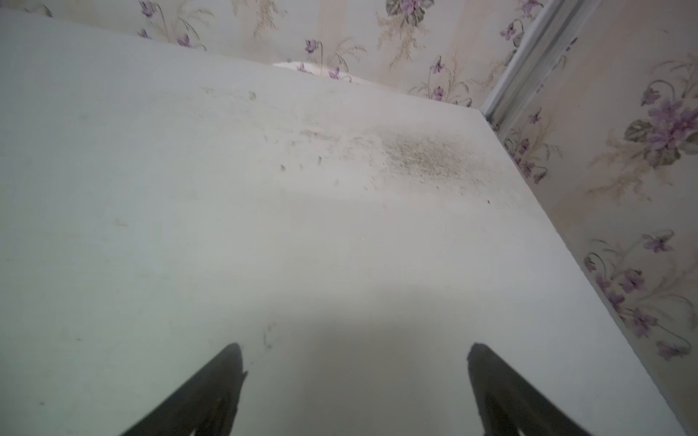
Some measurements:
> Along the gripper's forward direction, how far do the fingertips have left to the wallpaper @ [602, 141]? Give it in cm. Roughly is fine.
25 centimeters
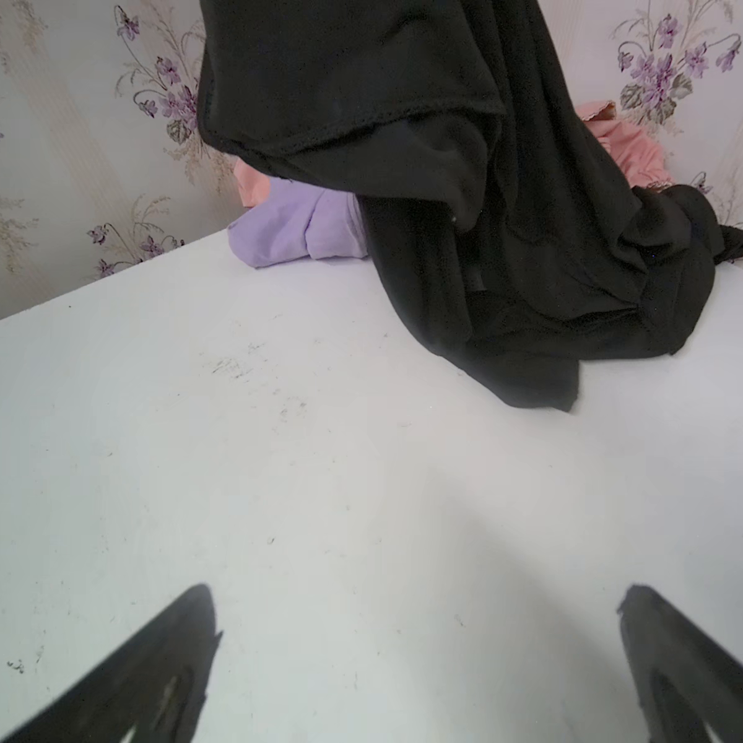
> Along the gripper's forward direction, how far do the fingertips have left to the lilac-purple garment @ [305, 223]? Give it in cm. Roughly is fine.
38 centimeters
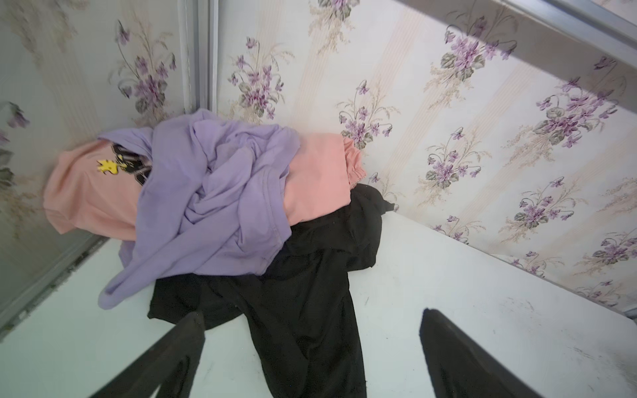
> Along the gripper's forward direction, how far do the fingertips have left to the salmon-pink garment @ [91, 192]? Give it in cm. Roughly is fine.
18 centimeters
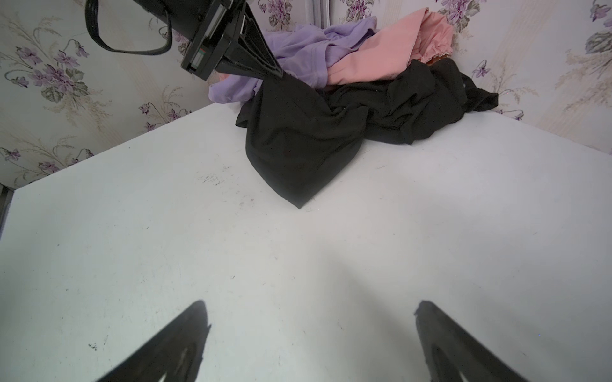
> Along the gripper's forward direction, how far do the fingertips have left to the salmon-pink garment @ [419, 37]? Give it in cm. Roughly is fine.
37 centimeters
